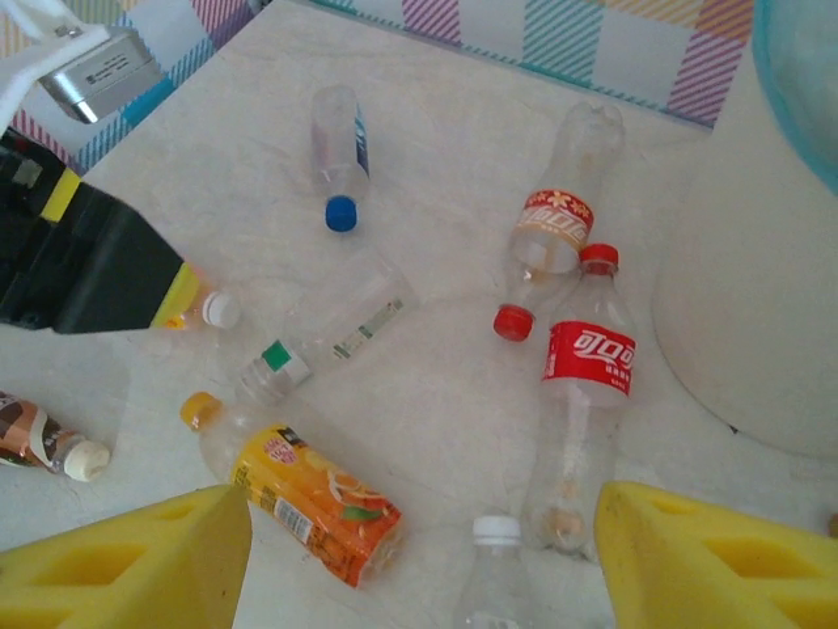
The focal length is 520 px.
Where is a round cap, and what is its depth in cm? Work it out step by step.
Pixel: (342, 210)
Edge pixels: (341, 195), (341, 231)
Apparent size = 231 - 195 = 36 px
True size ≈ 3.4 cm
Depth = focal length × true size / apparent size = 520 × 3.4 / 36 = 49.1 cm
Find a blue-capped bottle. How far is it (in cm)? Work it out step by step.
Pixel: (338, 131)
Edge pixels: (313, 160), (367, 156)
Apparent size = √((367 - 313)² + (160 - 156)²) = 54 px
True size ≈ 5.4 cm
Depth = focal length × true size / apparent size = 520 × 5.4 / 54 = 52.0 cm
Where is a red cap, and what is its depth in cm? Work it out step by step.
Pixel: (513, 320)
Edge pixels: (496, 315), (531, 330)
Apparent size = √((531 - 496)² + (330 - 315)²) = 38 px
True size ≈ 3.0 cm
Depth = focal length × true size / apparent size = 520 × 3.0 / 38 = 41.1 cm
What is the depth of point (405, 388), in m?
0.444
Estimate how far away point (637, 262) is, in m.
0.463
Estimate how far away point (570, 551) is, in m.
0.336
